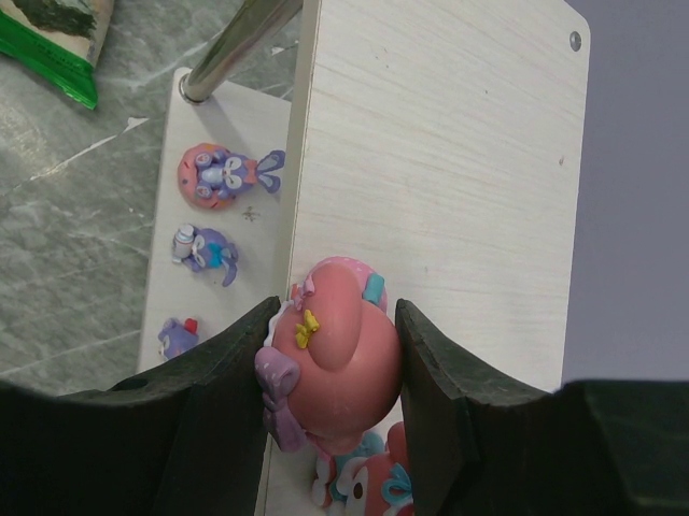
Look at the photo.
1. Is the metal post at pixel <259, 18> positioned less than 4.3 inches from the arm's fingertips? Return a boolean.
false
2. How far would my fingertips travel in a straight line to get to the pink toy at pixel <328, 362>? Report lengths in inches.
1.6 inches
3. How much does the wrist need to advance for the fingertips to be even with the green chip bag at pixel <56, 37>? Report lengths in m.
0.279 metres
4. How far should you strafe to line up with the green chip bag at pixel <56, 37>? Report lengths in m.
left 0.243 metres
